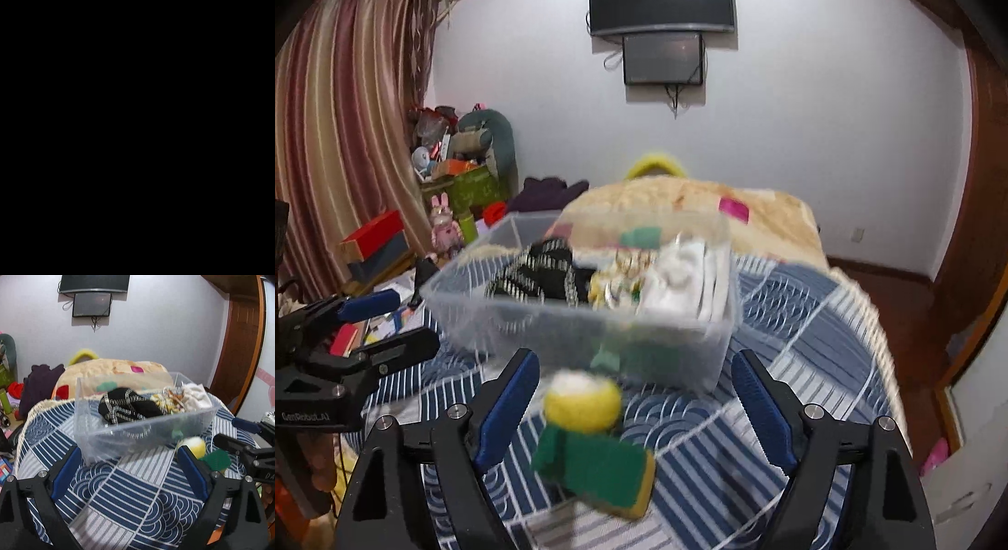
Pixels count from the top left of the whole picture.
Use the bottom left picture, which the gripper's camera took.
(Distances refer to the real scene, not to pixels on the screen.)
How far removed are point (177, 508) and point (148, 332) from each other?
1676 mm

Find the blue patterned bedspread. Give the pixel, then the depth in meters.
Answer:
(130, 497), 0.149 meters

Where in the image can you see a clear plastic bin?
(146,431)

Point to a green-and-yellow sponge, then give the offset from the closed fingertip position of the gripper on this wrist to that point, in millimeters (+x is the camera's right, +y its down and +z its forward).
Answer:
(217, 459), offset (132, 37, 32)

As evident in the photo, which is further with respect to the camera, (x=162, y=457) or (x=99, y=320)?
(x=99, y=320)

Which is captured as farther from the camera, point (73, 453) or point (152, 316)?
point (152, 316)

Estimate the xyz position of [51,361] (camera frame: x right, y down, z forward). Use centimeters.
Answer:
(-99.5, -60.4, 119.9)

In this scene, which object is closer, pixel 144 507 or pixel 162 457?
pixel 144 507

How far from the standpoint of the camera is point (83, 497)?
0.454 ft

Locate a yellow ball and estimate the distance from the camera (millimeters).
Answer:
(195, 446), 176 millimeters

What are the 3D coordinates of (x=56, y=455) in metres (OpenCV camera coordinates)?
(-0.137, 0.073, 0.183)

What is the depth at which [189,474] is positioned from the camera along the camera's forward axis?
8.6 centimetres

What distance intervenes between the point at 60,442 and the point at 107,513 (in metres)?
0.15

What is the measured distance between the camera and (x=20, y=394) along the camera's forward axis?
0.64 m

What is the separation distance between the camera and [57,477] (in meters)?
0.06

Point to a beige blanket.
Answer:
(121,374)

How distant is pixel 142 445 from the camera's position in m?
0.20

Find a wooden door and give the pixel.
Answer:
(237, 345)

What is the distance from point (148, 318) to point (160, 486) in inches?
65.31

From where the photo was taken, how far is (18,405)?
60.0 cm

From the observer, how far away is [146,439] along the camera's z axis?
18.9cm

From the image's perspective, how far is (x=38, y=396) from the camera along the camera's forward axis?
0.50 meters

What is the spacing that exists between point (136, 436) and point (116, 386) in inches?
6.17
